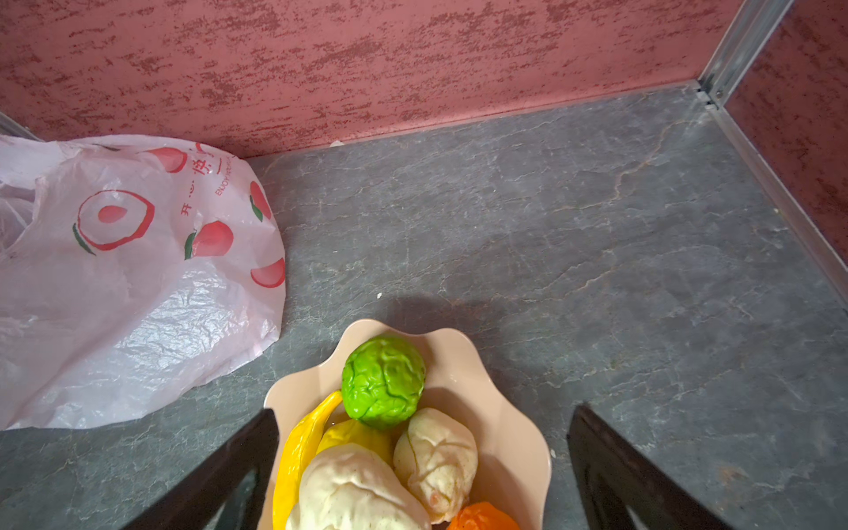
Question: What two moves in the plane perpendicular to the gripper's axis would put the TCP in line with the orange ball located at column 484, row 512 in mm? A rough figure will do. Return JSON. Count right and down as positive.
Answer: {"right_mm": 46, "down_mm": 146}

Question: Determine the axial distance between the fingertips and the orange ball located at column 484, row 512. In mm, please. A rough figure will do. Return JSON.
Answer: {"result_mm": 45}

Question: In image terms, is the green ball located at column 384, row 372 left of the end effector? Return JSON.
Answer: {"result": true}

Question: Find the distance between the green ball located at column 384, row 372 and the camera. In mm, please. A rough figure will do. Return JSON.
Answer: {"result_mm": 227}

